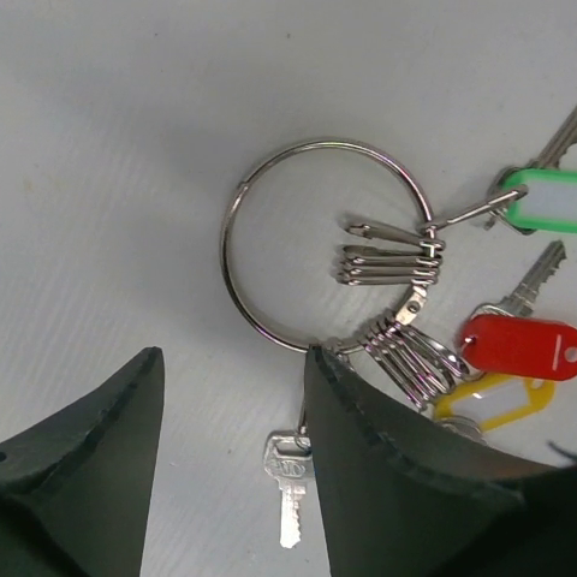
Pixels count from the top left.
(1) Which way, and how far, should the hand shift sideways to be centered on the yellow key @ (x=497, y=399) in meters?
Solution: 0.107 m to the right
(2) Is the target, the red key @ (x=524, y=348), left or right of where the fingers are?
Solution: right
(3) Along the approach vector, what's the offset from the TCP to the green key @ (x=575, y=203) in meters?
Solution: roughly 0.067 m
(4) How much further along its pointing direction must the tool tip go to reach the level of the red key @ (x=524, y=348) in meters?
Solution: roughly 0.030 m
